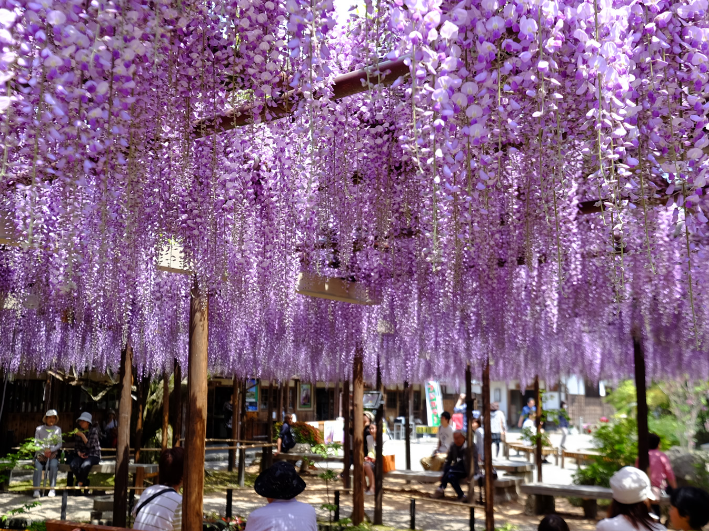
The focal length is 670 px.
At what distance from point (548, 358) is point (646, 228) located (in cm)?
1073

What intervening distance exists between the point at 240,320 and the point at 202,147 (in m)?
5.46

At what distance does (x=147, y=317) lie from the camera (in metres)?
8.02

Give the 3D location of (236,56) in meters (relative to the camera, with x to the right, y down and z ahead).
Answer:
(-0.42, -0.75, 2.40)

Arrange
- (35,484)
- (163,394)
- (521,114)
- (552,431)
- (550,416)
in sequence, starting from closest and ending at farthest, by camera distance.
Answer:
(521,114) → (35,484) → (163,394) → (550,416) → (552,431)

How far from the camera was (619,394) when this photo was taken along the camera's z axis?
17795 millimetres

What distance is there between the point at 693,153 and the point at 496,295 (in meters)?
4.60

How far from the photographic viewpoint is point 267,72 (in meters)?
2.36

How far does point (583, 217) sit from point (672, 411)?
12649 mm

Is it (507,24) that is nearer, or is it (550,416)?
(507,24)

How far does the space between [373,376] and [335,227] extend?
39.1 ft

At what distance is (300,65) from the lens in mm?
2191

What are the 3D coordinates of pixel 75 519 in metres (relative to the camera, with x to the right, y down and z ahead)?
(-3.29, 2.99, 7.92)

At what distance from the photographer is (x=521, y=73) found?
2011mm

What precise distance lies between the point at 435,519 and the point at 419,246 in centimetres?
499

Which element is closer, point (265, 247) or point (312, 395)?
point (265, 247)

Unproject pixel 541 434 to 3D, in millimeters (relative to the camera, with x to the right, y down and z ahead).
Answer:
(3420, 3089, 12296)

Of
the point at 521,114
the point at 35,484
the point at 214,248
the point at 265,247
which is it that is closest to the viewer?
the point at 521,114

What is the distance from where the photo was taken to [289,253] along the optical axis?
5163 mm

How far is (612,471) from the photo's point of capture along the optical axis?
9.38 m

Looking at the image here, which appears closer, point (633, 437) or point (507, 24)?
point (507, 24)

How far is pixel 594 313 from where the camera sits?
284 inches

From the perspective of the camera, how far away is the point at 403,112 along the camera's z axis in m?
2.73
